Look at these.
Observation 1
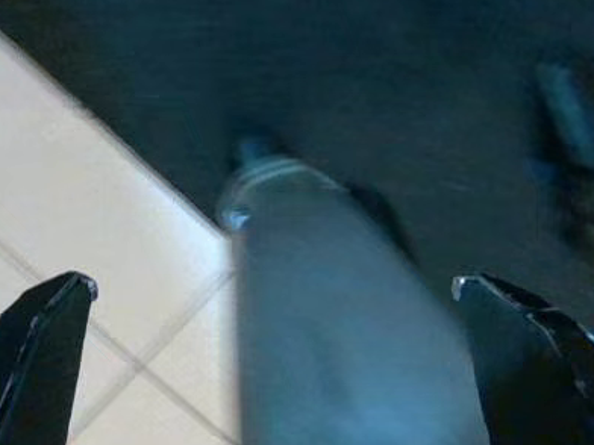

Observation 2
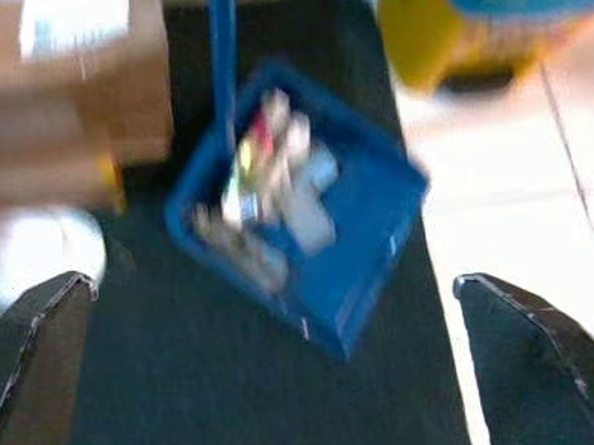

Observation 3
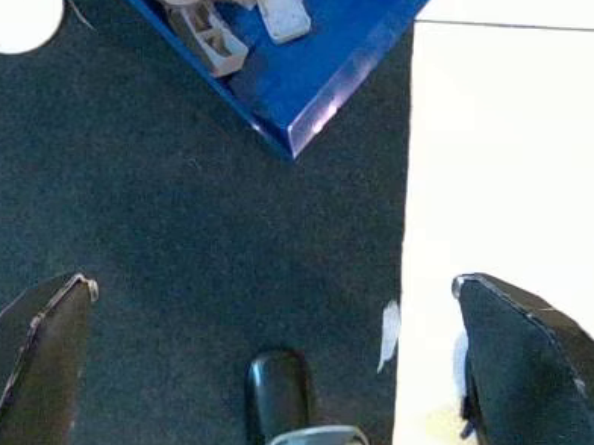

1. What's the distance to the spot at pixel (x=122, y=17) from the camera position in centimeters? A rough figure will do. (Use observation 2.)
about 55 cm
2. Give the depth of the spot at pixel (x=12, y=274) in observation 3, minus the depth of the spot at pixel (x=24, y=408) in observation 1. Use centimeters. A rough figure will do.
59 cm
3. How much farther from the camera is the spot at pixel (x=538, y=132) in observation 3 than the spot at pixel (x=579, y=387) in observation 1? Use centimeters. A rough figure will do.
67 cm
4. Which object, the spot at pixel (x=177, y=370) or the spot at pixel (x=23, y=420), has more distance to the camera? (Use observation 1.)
the spot at pixel (x=177, y=370)
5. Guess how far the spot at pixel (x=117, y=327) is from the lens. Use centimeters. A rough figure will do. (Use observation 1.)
about 70 cm
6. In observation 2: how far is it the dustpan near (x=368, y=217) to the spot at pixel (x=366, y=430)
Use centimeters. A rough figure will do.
about 27 cm
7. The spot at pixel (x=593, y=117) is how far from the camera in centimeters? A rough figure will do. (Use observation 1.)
about 65 cm
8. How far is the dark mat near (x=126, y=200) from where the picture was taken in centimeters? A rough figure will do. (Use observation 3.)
about 69 cm
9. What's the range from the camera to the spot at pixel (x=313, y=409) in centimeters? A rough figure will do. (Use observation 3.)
about 69 cm
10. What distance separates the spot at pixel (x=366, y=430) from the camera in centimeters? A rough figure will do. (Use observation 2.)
about 75 cm
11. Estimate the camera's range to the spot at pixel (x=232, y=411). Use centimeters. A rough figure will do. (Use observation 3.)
about 70 cm
